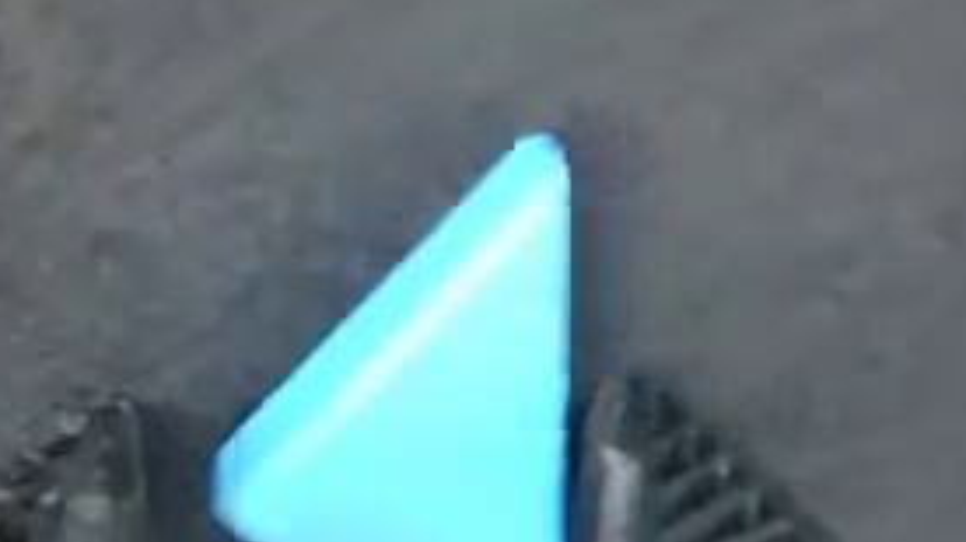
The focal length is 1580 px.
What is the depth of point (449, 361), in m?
0.112
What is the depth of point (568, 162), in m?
0.112
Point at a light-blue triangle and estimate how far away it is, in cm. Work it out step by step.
Location: (432, 449)
Edge pixels: (229, 437), (568, 437)
Size in the image = 568 - 229 = 339 px
Physical size ≈ 2.5 cm
Distance from the camera = focal length * physical size / size in the image = 1580 * 2.5 / 339 = 11.7 cm
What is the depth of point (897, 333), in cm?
11.9
